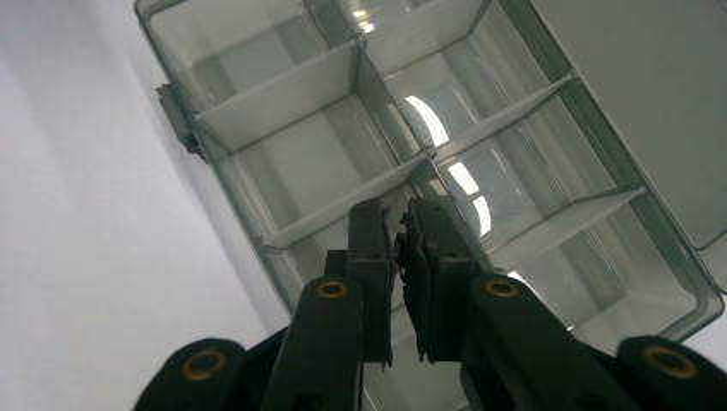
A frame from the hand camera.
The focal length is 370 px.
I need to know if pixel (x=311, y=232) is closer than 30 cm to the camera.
yes
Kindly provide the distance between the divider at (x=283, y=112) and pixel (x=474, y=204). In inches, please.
around 3.7 in
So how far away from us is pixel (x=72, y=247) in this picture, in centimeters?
around 15.8 cm
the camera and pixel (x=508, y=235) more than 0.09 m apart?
yes
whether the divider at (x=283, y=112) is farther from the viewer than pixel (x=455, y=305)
yes
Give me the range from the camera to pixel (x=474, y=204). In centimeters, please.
around 17.1 cm
